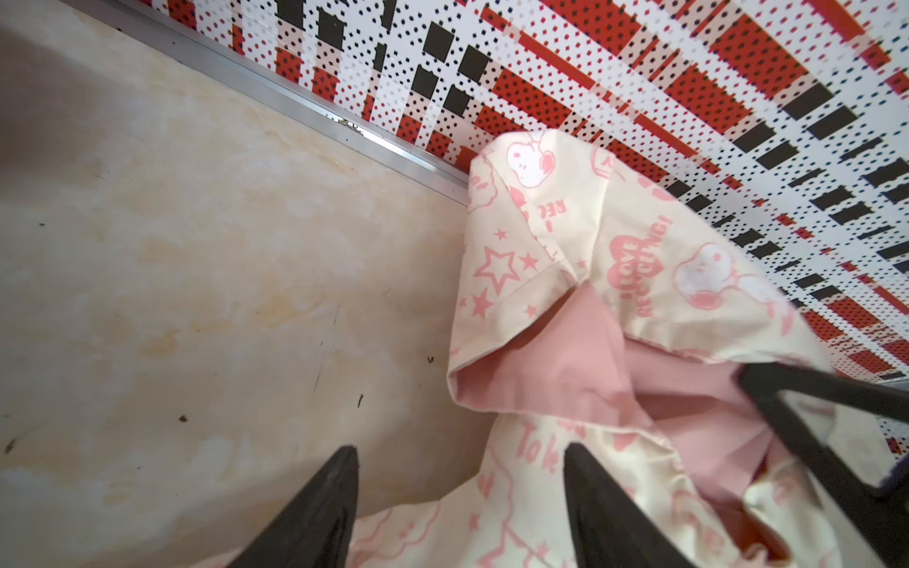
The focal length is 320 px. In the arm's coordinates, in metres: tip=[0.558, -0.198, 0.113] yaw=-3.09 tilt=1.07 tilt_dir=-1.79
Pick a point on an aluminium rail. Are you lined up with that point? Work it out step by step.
Aluminium rail: pixel (393, 146)
Spot straight below the gripper: (382, 472)
Gap right in the image ≈ -0.017 m (measured in the arm's xy plane; from this camera angle, the point appears right of the landing spot)
Gap up in the image ≈ 0.251 m
Image right, in the arm's axes = (cos(yaw), sin(yaw)) = (cos(-3.09), sin(-3.09)) = (-0.999, -0.052)
Image up, in the arm's axes = (-sin(yaw), cos(yaw)) = (0.052, -0.999)
Move = gap right * image right + gap up * image up = -0.017 * (-0.999, -0.052) + 0.251 * (0.052, -0.999) = (0.030, -0.250) m
Target = tip + move = (0.558, -0.198) + (0.030, -0.250) = (0.588, -0.448) m
Distance to move = sqrt(0.030^2 + (-0.250)^2) = 0.252 m
Lined up (within 0.02 m)? 0.252 >= 0.02, so no
